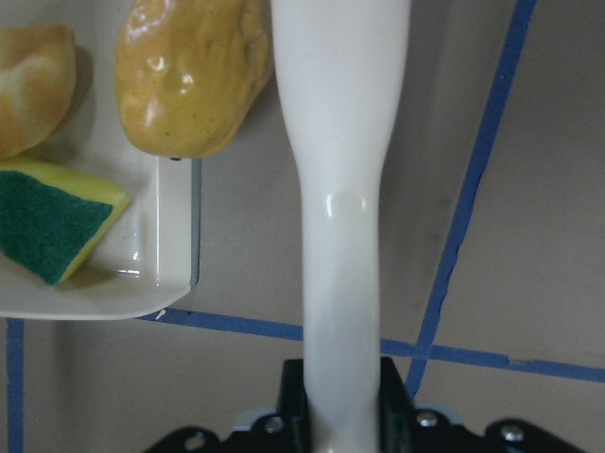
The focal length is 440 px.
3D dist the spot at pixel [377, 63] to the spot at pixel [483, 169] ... 0.133 m
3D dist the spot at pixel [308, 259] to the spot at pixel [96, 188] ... 0.140 m
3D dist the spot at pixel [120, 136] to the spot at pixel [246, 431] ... 0.169 m
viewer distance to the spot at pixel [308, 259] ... 0.135 m
